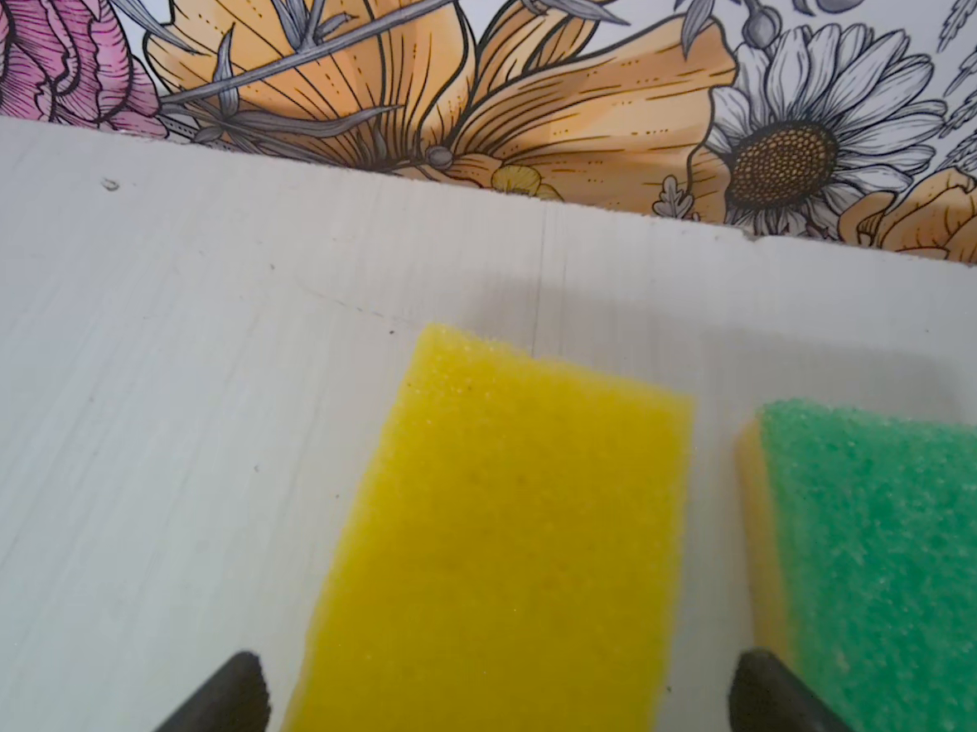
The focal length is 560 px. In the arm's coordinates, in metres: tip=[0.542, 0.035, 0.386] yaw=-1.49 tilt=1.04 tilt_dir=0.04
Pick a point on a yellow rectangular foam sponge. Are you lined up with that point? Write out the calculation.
Yellow rectangular foam sponge: at (473, 705)
Spot straight below the gripper: (499, 681)
Gap right in the image: about -0.004 m
Gap up in the image: about -0.003 m
Image right, in the arm's axes = (cos(yaw), sin(yaw)) = (cos(-1.49), sin(-1.49)) = (0.081, -0.997)
Image up, in the arm's axes = (-sin(yaw), cos(yaw)) = (0.997, 0.081)
Move = gap right * image right + gap up * image up = -0.004 * (0.081, -0.997) + (-0.003) * (0.997, 0.081) = (-0.003, 0.004) m
Target = tip + move = (0.542, 0.035) + (-0.003, 0.004) = (0.539, 0.039) m
Length of the move = sqrt((-0.003)^2 + 0.004^2) = 0.005 m
Lined up (within 0.02 m)? 0.005 < 0.02, so yes
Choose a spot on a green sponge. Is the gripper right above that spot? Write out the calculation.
Green sponge: at (931, 601)
Spot straight below the gripper: (499, 681)
Gap right in the image: about 0.086 m
Gap up in the image: about 0.014 m
Image right, in the arm's axes = (cos(yaw), sin(yaw)) = (cos(-1.49), sin(-1.49)) = (0.081, -0.997)
Image up, in the arm's axes = (-sin(yaw), cos(yaw)) = (0.997, 0.081)
Move = gap right * image right + gap up * image up = 0.086 * (0.081, -0.997) + 0.014 * (0.997, 0.081) = (0.021, -0.085) m
Target = tip + move = (0.542, 0.035) + (0.021, -0.085) = (0.563, -0.050) m
Length of the move = sqrt(0.021^2 + (-0.085)^2) = 0.088 m
Lined up (within 0.02 m)? 0.088 >= 0.02, so no
